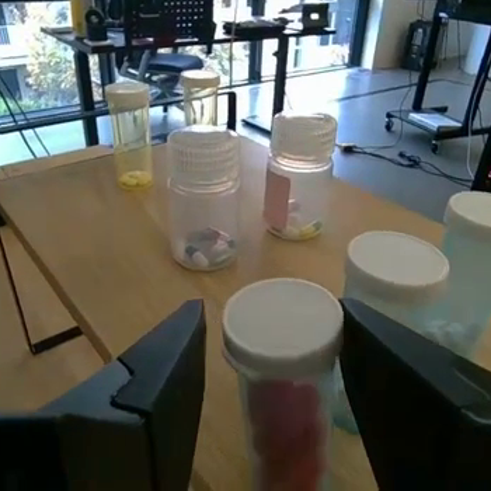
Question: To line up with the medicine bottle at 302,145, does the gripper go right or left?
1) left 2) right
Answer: 2

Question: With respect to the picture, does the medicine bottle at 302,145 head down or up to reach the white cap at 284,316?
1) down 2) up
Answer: 1

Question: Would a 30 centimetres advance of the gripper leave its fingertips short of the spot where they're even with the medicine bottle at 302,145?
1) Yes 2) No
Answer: 2

